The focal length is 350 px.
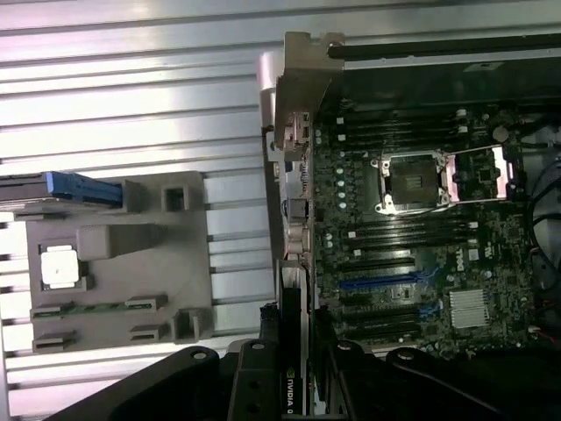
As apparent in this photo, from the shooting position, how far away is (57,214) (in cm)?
40.3

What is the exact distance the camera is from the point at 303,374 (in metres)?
0.133

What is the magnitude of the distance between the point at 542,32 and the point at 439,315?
0.391m

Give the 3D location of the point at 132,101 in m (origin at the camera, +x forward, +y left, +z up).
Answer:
(0.435, 0.187, 0.144)

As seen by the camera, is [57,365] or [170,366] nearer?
[170,366]

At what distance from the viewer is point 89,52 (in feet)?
1.432

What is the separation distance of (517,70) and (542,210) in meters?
0.214

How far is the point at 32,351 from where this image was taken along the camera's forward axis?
1.406 ft

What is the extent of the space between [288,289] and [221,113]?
34.8 cm

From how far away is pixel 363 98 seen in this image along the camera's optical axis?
37.9 cm

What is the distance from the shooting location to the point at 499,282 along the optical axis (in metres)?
0.423

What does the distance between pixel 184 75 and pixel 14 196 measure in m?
0.248

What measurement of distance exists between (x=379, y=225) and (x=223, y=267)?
7.86 inches

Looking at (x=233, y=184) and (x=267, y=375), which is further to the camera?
(x=233, y=184)

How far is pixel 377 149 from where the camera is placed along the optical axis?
1.380 feet

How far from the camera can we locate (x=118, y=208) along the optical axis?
390 mm

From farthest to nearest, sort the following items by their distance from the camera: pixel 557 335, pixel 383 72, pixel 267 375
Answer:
pixel 557 335
pixel 383 72
pixel 267 375

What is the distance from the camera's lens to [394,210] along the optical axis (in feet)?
1.377

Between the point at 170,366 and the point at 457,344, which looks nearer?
the point at 170,366

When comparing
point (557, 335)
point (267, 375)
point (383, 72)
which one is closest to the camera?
point (267, 375)

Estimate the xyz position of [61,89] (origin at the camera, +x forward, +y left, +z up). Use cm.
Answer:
(43.5, 27.8, 15.9)

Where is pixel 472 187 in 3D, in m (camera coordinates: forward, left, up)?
(0.425, -0.238, 0.034)

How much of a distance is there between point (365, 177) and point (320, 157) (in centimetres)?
6.0
